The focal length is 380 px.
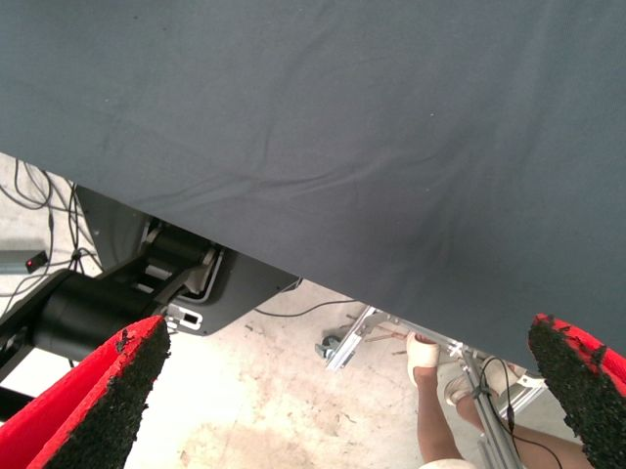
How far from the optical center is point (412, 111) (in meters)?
0.27

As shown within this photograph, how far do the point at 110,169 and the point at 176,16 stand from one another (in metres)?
0.12

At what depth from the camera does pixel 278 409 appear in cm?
134.8

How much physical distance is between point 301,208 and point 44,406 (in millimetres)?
238

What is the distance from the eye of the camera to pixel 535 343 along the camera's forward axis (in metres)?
0.09

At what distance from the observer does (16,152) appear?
0.904 feet

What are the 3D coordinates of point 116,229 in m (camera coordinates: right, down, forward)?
(-0.488, -0.001, 0.900)

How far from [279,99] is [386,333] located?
1141mm

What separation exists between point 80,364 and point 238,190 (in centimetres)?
22.3

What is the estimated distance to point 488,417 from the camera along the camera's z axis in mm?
1013

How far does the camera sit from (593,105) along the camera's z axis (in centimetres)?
26.7

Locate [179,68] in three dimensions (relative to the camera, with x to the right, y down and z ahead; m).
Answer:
(-0.097, -0.112, 0.260)

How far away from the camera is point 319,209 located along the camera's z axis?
0.30 metres

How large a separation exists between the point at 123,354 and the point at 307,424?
147.2cm

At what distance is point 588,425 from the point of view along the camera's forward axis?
75 millimetres

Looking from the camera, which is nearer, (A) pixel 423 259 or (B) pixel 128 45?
(B) pixel 128 45

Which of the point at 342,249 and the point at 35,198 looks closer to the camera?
the point at 342,249

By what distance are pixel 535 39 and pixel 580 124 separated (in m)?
0.07

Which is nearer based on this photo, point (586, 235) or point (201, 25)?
point (201, 25)

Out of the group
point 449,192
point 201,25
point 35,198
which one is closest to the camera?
point 201,25

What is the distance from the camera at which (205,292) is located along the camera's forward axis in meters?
0.92

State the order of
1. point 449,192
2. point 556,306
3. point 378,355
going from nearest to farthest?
point 449,192 < point 556,306 < point 378,355

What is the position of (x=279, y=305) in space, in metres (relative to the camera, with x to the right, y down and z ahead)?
(-0.130, 0.249, 1.231)
